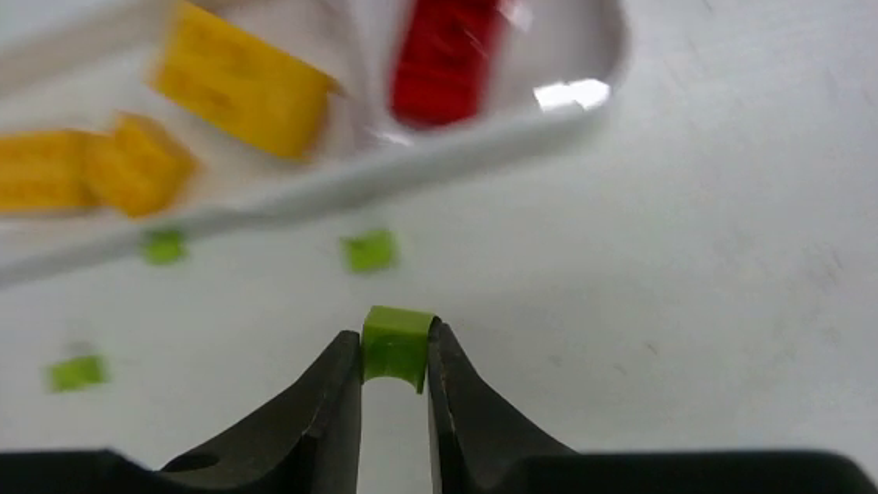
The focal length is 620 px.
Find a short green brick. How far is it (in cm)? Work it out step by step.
Location: (394, 334)
Endpoints: (390, 376), (400, 308)
Size in the image = √((400 - 390)² + (376 - 308)²) = 69 px
Actual size ≈ 1.6 cm
Depth = focal length · actual size / size in the image = 620 · 1.6 / 69 = 14.4 cm
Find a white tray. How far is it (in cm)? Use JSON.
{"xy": [66, 52], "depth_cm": 27.4}
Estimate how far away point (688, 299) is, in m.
0.218
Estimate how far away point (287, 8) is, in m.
0.244
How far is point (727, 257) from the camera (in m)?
0.214
